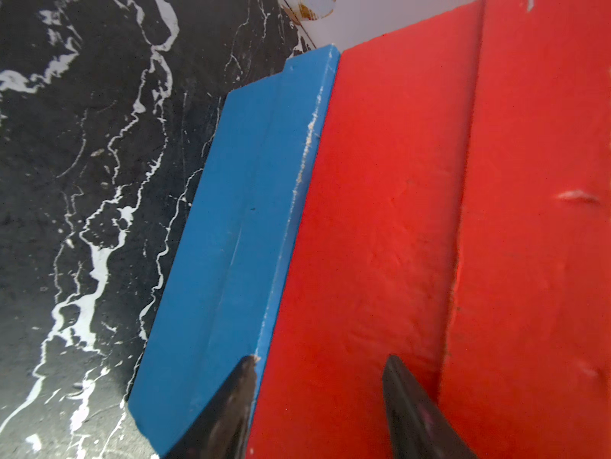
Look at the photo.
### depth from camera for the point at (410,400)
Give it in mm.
74 millimetres

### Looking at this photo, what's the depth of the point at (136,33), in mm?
178 millimetres

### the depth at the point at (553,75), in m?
0.084 metres

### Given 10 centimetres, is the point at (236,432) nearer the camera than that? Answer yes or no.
yes

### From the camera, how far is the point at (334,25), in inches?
12.6 inches

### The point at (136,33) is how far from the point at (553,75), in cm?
23.3 centimetres

